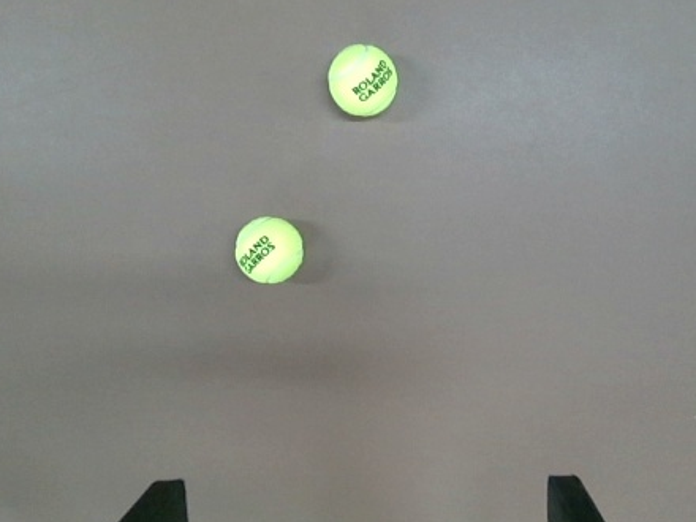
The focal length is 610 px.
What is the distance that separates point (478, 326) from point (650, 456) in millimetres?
252

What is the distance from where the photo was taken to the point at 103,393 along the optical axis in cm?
72.1

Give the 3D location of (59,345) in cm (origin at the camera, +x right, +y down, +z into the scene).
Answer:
(-32.2, 9.5, 71.7)

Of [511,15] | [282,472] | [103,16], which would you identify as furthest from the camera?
[282,472]

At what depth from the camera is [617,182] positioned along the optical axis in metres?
0.622

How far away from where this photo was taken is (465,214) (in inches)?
25.40

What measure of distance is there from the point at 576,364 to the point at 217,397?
1.328 feet

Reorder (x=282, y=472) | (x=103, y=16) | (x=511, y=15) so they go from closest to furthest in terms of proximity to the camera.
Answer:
(x=511, y=15) → (x=103, y=16) → (x=282, y=472)

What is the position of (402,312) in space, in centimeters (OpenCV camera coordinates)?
(6.1, 5.6, 67.0)

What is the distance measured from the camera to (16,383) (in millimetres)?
730

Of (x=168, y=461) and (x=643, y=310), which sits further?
(x=168, y=461)

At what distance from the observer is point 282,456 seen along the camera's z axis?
712 mm

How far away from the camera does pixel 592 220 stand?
2.070 feet

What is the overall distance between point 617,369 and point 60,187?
0.639 meters

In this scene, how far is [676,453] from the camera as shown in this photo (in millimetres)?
660

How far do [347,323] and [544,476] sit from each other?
11.37 inches

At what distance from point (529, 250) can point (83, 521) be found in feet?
1.996

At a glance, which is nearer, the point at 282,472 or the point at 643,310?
the point at 643,310

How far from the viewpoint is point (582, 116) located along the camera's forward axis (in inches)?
24.22

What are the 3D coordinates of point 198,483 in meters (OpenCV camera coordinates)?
(-0.172, 0.259, 0.728)

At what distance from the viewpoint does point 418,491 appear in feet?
2.301

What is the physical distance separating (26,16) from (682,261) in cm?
73.5

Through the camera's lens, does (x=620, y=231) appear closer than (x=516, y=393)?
Yes
